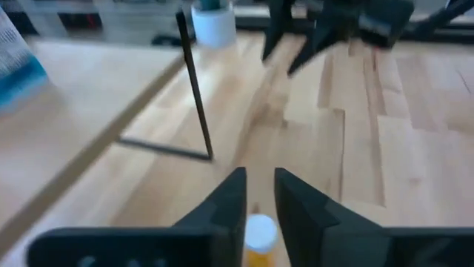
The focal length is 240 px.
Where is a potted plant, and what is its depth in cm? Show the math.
Pixel: (211, 11)
Edges: (193, 24), (235, 24)
Span in the image = 235 - 193 = 42 px
Real span ~ 9.5 cm
Distance = focal length * real span / span in the image = 240 * 9.5 / 42 = 54.3 cm
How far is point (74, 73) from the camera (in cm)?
19.4
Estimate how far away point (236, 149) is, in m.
0.319
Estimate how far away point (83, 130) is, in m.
0.139
